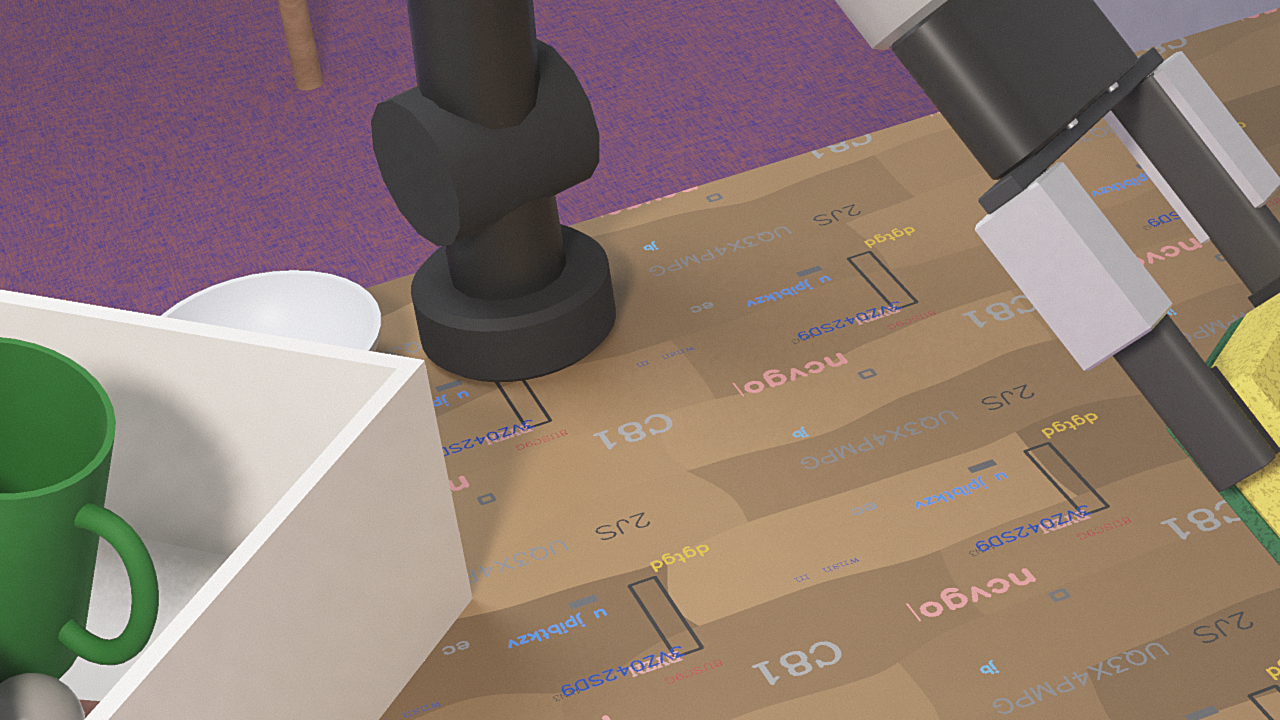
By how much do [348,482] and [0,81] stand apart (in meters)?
2.041

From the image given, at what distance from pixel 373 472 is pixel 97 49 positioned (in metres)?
2.042

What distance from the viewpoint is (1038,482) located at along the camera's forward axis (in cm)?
121.5

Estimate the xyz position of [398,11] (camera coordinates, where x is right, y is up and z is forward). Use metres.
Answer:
(-0.255, 0.369, 3.045)

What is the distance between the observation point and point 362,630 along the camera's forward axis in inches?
44.06

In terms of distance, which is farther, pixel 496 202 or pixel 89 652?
pixel 496 202

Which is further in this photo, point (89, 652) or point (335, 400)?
point (335, 400)

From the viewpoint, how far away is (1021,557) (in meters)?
1.175

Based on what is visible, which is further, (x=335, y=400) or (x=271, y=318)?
(x=271, y=318)

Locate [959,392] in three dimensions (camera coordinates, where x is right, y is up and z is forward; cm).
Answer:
(14.2, -1.4, 127.7)

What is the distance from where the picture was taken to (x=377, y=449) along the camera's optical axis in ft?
3.640

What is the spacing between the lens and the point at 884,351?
4.304 feet

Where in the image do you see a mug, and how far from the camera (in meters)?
[60, 518], 1.038 meters

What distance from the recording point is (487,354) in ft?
4.324

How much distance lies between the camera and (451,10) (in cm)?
123.3

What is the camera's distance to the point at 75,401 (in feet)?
3.558

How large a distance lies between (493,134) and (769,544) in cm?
22.4

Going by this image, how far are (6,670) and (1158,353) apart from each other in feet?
1.508
